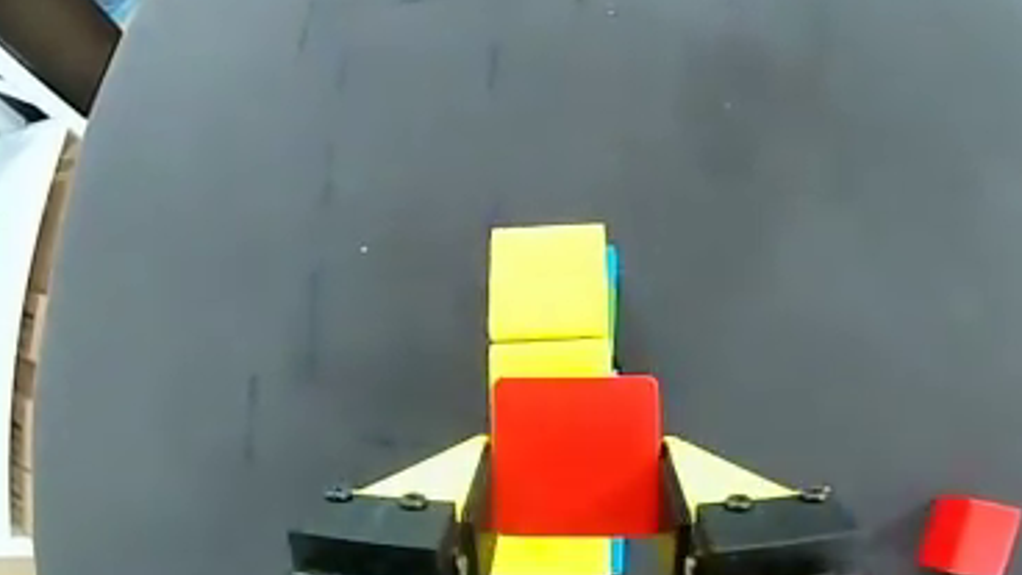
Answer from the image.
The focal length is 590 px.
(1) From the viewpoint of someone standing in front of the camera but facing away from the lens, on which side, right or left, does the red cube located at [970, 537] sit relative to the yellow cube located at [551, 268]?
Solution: Right.
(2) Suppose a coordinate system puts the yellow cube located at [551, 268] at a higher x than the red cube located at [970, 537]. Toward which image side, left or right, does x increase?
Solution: Left.
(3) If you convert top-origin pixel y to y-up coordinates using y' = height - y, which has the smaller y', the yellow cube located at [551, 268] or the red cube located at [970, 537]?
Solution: The red cube.
